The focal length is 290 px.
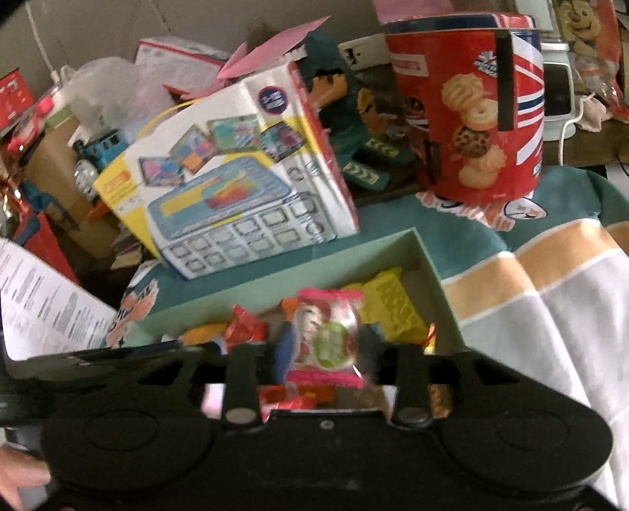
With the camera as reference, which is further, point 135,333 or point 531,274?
point 135,333

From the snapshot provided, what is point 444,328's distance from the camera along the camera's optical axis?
22.2cm

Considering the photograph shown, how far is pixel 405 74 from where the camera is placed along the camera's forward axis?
0.858 ft

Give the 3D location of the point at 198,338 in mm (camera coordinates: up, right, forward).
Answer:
(-92, -148, 308)

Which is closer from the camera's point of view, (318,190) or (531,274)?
(531,274)

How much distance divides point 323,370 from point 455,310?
0.175 meters

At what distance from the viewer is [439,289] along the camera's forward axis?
0.717 feet

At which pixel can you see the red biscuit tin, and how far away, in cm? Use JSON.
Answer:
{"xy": [472, 110], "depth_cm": 23.6}

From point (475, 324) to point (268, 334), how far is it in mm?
212

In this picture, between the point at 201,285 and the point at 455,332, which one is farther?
the point at 201,285

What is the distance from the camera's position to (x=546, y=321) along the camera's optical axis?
20.1 centimetres

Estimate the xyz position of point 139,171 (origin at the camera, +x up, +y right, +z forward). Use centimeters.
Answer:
(10.9, -23.1, 29.8)

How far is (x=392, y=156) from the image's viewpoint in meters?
0.426

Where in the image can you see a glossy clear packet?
[328,340]

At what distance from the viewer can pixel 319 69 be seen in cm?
46.1

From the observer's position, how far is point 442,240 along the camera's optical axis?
0.316m

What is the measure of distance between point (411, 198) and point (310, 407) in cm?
29.4

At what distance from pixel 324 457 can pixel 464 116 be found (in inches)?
11.94

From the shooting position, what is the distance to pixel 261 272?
0.404m
